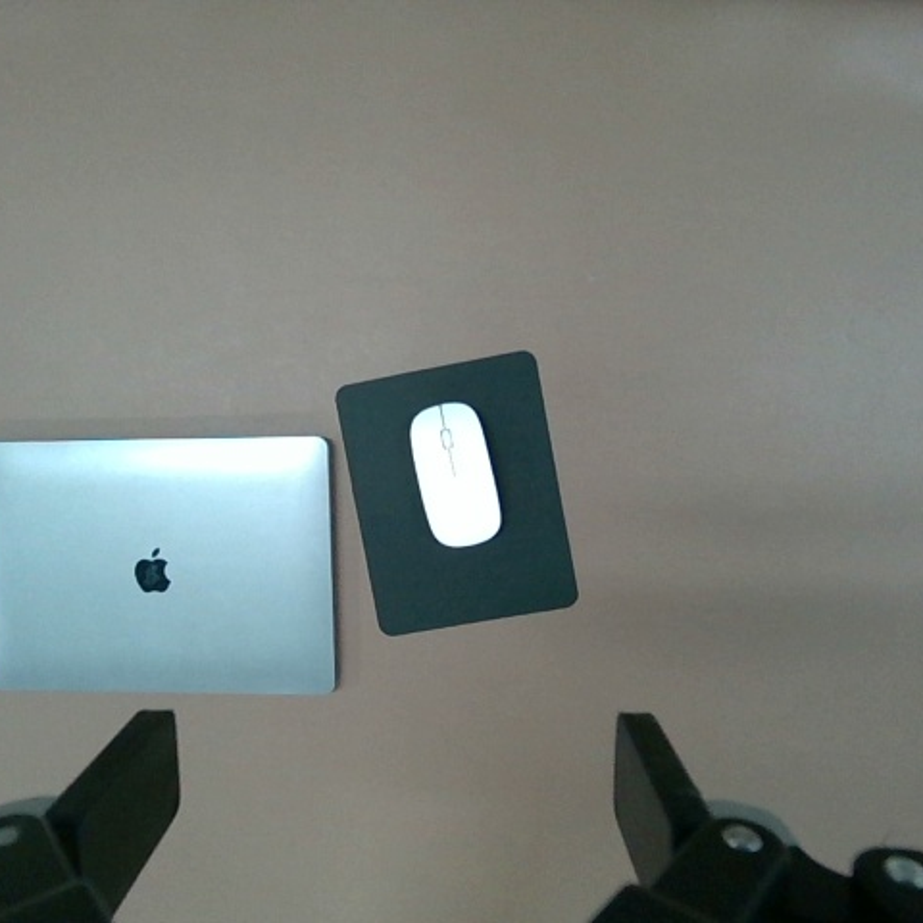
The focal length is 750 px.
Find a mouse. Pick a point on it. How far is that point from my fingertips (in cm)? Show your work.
Where the fingertips would meet: at (395, 751), depth ≈ 16.4 cm
Mouse: at (450, 456), depth ≈ 58.4 cm
Forward = object depth - fingertip depth = 58.4 - 16.4 = 42.0 cm
Right of the fingertips ≈ 1.7 cm
Down from the fingertips ≈ -7.2 cm
Total distance = √(forward² + right² + down²) = √(42.0² + 1.7² + (-7.2)²) = 42.6 cm
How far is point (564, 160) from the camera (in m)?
0.585
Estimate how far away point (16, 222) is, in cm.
61.9
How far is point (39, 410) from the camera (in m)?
0.627
